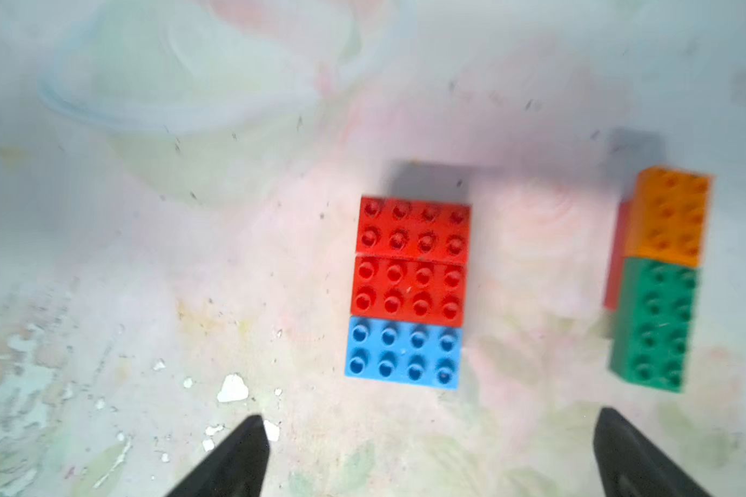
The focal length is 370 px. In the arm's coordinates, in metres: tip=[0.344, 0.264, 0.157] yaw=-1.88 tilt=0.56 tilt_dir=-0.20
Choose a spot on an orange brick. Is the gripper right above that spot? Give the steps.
Orange brick: pixel (671, 194)
Going straight down, the gripper lands at: (437, 335)
Offset right in the picture ≈ 0.128 m
Offset up in the picture ≈ 0.072 m
Picture right, in the arm's axes = (cos(yaw), sin(yaw)) = (cos(-1.88), sin(-1.88)) = (-0.304, -0.953)
Picture up, in the arm's axes = (-sin(yaw), cos(yaw)) = (0.953, -0.304)
Move = offset right × picture right + offset up × picture up = 0.128 × (-0.304, -0.953) + 0.072 × (0.953, -0.304) = (0.030, -0.144) m
Target = tip + move = (0.344, 0.264) + (0.030, -0.144) = (0.374, 0.120) m
Length of the move = √(0.030² + (-0.144)²) = 0.147 m
Lined up (within 0.02 m)? 0.147 ≥ 0.02, so no
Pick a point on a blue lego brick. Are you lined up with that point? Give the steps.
Blue lego brick: pixel (397, 351)
Going straight down, the gripper lands at: (437, 335)
Offset right in the picture ≈ -0.022 m
Offset up in the picture ≈ -0.009 m
Picture right, in the arm's axes = (cos(yaw), sin(yaw)) = (cos(-1.88), sin(-1.88)) = (-0.304, -0.953)
Picture up, in the arm's axes = (-sin(yaw), cos(yaw)) = (0.953, -0.304)
Move = offset right × picture right + offset up × picture up = -0.022 × (-0.304, -0.953) + (-0.009) × (0.953, -0.304) = (-0.002, 0.024) m
Target = tip + move = (0.344, 0.264) + (-0.002, 0.024) = (0.342, 0.288) m
Length of the move = √((-0.002)² + 0.024²) = 0.024 m
Lined up (within 0.02 m)? 0.024 ≥ 0.02, so no
